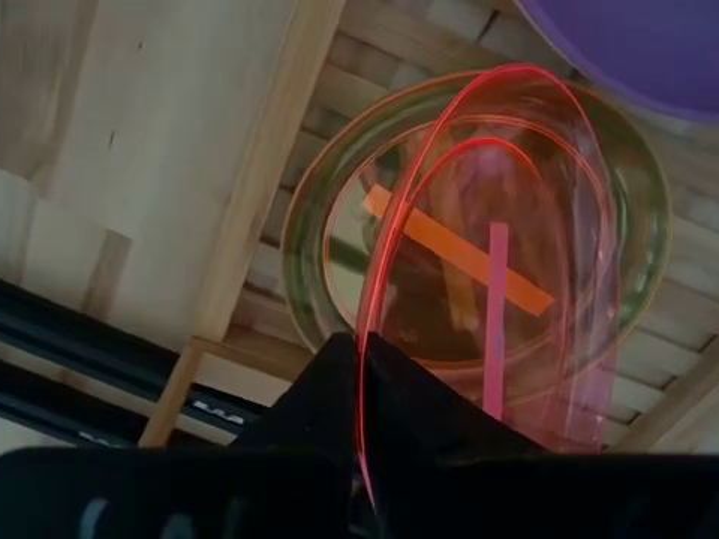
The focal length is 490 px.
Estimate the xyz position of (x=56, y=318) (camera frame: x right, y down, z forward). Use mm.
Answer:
(-152, 24, 229)

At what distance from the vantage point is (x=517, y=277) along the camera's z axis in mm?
198

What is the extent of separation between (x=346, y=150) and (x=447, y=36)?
0.180 ft

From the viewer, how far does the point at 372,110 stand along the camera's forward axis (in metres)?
0.180

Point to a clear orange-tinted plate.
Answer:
(322, 210)

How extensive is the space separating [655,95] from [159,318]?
0.734ft

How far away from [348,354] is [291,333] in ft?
0.491

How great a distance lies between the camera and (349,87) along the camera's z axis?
0.188 meters

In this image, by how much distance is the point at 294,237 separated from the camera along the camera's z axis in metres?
0.201

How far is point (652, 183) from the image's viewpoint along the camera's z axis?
199 mm

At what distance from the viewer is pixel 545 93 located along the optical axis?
0.575ft

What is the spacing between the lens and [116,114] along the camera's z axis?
0.635ft

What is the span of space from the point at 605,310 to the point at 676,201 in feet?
0.172

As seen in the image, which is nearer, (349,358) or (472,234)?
(349,358)

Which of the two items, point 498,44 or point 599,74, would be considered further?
point 498,44

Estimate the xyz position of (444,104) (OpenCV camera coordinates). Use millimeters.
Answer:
(30, -60, 180)

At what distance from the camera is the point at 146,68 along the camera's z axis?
0.609ft

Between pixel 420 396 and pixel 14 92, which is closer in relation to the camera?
pixel 420 396
